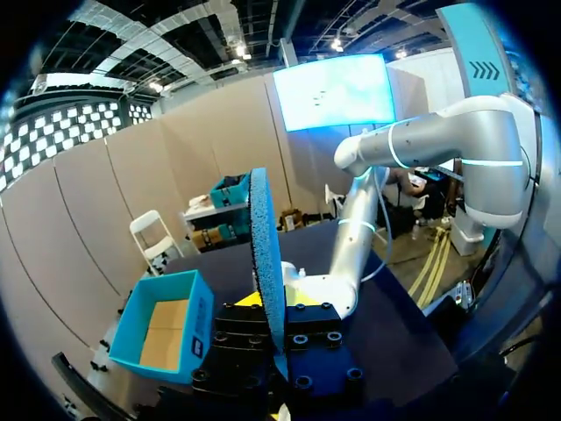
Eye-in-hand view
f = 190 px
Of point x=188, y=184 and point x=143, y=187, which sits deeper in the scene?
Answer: point x=188, y=184
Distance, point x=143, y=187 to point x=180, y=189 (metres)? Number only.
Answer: 0.6
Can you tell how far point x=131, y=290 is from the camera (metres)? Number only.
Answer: 1.6
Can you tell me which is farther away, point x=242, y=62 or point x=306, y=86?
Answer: point x=242, y=62
